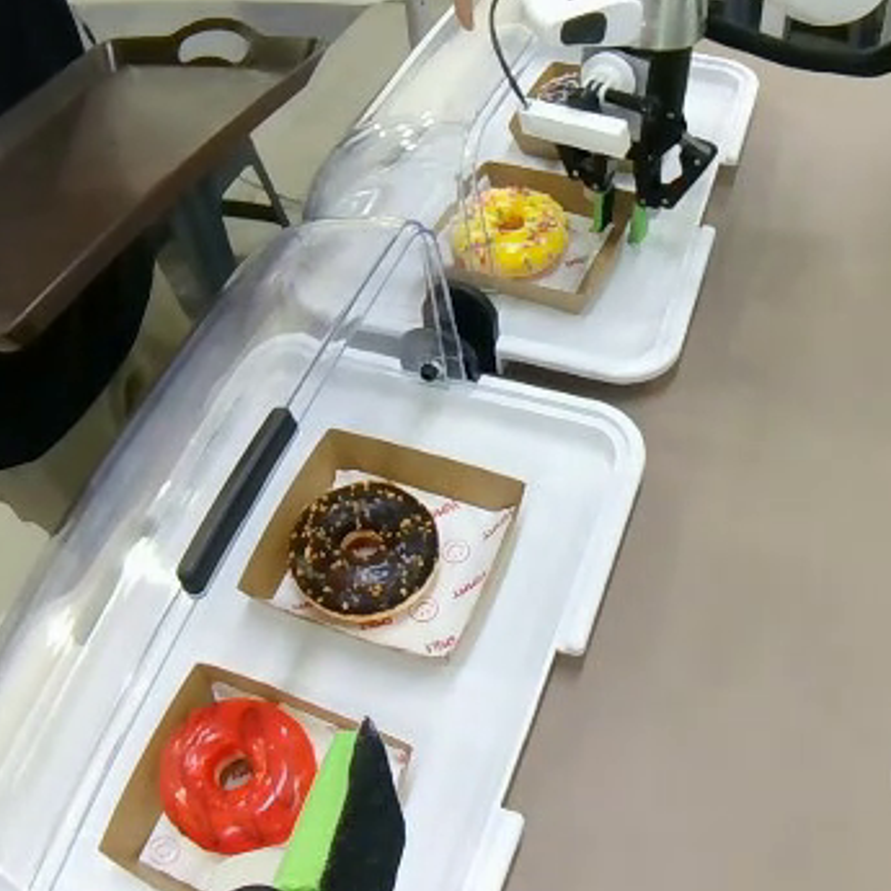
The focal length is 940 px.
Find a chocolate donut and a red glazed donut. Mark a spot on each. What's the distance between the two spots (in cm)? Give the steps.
Chocolate donut: pixel (365, 543), depth ≈ 55.8 cm
Red glazed donut: pixel (238, 768), depth ≈ 47.9 cm
Offset in the image plane ≈ 13.4 cm
Depth offset = 55.8 - 47.9 = 7.9 cm
Distance = √(offset in the image plane² + depth offset²) = √(13.4² + 7.9²) = 15.6 cm
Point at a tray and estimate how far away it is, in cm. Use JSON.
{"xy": [140, 114], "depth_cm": 54.3}
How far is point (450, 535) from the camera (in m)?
0.587
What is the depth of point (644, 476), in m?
0.625
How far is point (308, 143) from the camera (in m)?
2.234
